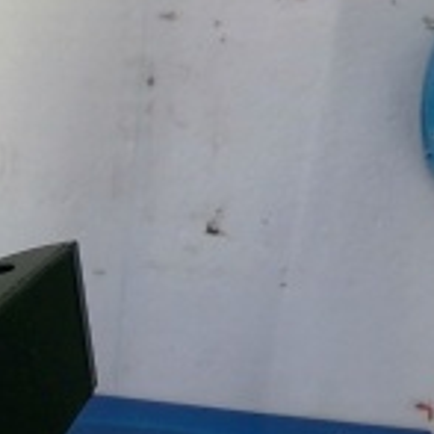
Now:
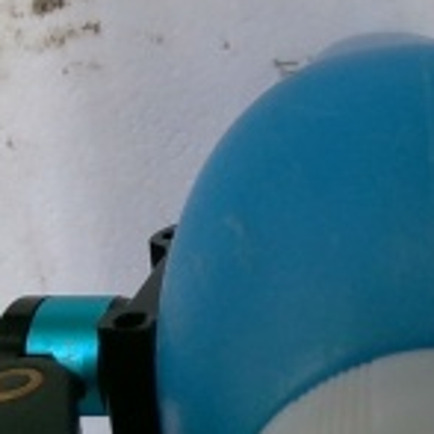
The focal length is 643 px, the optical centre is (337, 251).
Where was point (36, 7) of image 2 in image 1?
out of view
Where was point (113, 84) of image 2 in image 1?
[310, 12]
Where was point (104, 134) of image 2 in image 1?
[294, 45]
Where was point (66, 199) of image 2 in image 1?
[252, 87]
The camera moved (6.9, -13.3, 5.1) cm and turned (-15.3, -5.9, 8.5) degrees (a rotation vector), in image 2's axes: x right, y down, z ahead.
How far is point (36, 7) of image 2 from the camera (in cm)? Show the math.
In image 1: out of view, so can't triangulate
Depth ≈ 20.8 cm
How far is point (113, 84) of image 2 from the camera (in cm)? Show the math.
In image 1: (310, 12)
Lens distortion: small
Corrected for the turn = (310, 12) rotated by (15.3, 5.9, -8.5) degrees = (323, -207)
Shift in y = -207 − 84 = -291 px
Pixels from centre = -207 − 251 = -458 px
Depth = (focal length × move down − pixels from centre × move ahead) / shift = (643 × (-13.3) − (-458) × 5.1) / (-291) = (-8551.9 − (-2335.8)) / (-291) = -6216.1 / (-291) = 21.4 cm
